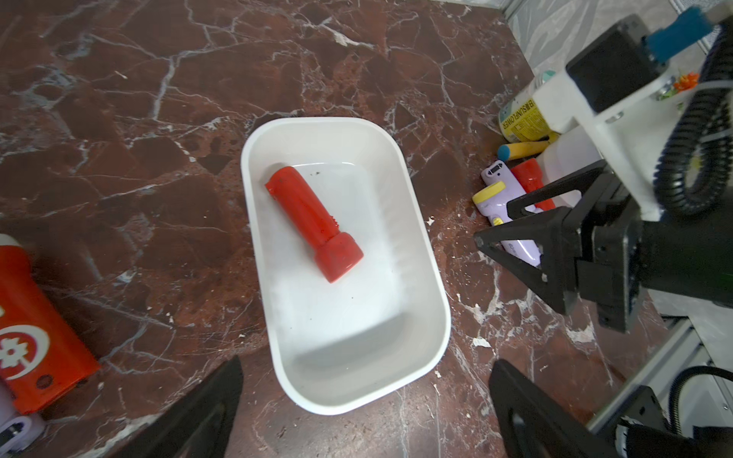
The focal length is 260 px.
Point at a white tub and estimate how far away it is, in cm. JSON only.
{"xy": [360, 333], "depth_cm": 27.8}
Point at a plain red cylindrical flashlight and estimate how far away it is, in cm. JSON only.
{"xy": [339, 253], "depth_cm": 25.2}
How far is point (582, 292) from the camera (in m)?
0.15
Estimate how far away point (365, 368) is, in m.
0.26
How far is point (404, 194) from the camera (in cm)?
28.5
